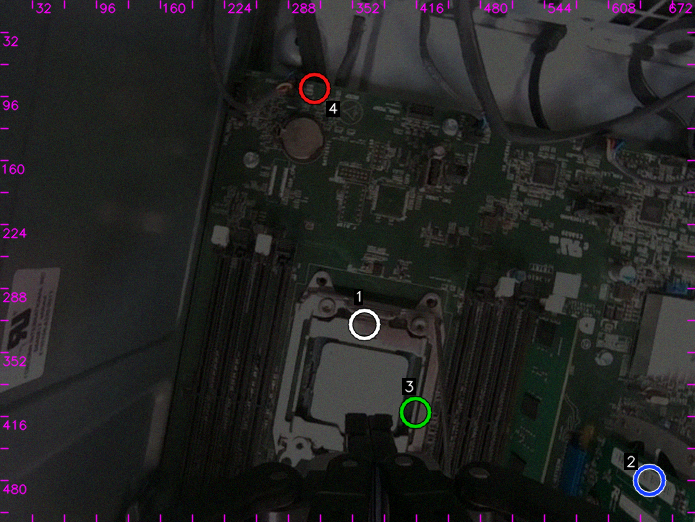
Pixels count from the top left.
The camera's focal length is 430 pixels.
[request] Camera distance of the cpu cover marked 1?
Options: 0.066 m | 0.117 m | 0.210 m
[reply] 0.210 m
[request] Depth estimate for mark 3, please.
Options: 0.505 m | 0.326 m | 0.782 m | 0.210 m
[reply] 0.210 m
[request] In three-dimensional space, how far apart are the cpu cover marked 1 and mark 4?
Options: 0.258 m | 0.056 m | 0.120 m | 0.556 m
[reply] 0.120 m
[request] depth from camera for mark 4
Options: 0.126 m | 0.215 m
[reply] 0.215 m
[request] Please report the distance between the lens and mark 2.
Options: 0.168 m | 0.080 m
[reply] 0.168 m
